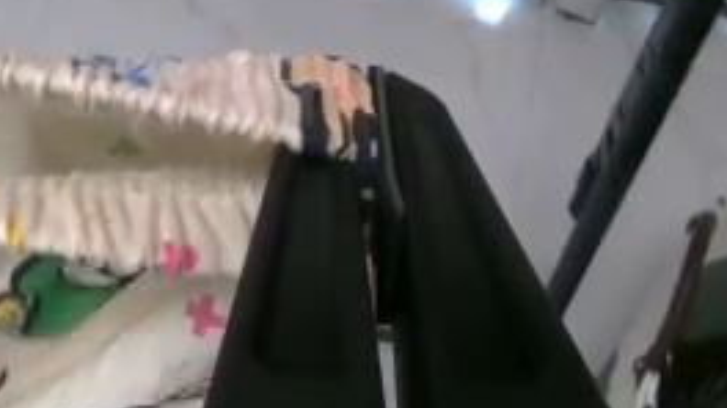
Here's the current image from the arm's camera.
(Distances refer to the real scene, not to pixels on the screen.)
| the spot at (312, 37) ↔ the spot at (695, 155) distance | 59 cm. |
| depth offset the spot at (472, 51) relative to the spot at (676, 288) | 76 cm. |
| the spot at (695, 155) z-depth | 133 cm. |
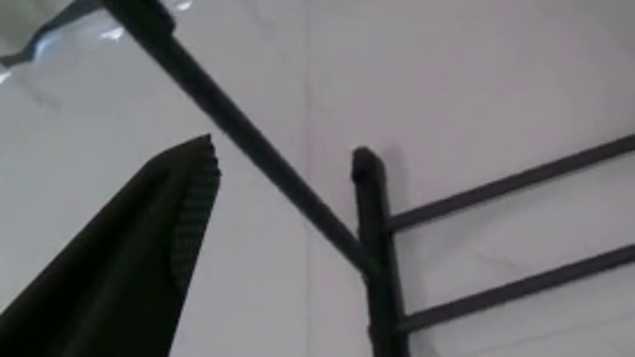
| the spot at (501, 89) ↔ the spot at (436, 52) distance | 14 cm. |
| depth offset the spot at (436, 52) relative to the spot at (624, 263) | 31 cm. |
| the spot at (52, 73) z-depth | 152 cm. |
